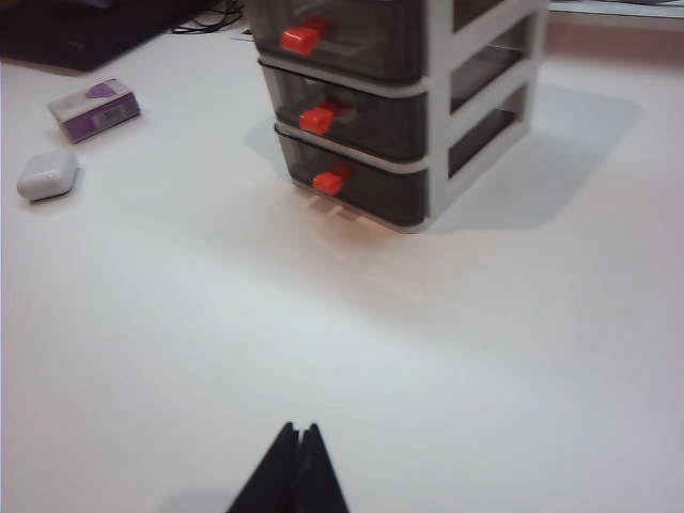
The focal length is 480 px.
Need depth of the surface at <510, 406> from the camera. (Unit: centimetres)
23.2 centimetres
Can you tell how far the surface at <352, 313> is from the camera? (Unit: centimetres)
28.6 centimetres
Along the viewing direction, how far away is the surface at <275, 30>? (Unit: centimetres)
27.3 centimetres
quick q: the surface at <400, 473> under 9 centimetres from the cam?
Nope
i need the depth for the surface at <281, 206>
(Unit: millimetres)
370 millimetres
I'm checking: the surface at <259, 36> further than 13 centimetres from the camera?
Yep
